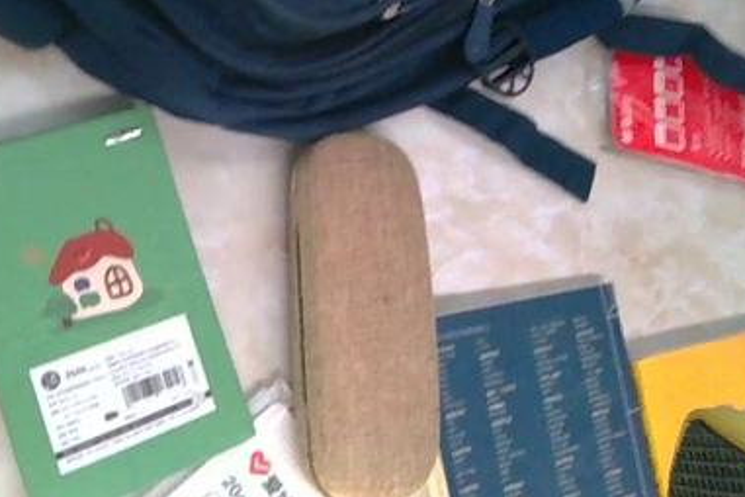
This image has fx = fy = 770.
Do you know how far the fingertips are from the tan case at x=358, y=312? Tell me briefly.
23.2 centimeters.
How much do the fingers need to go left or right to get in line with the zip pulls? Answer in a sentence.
That's 9.5 centimeters to the right.
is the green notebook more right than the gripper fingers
Nope
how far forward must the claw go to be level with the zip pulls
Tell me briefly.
The zip pulls: 30.1 centimeters.
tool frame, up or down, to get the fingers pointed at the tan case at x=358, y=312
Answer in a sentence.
It's down in the gripper's frame.
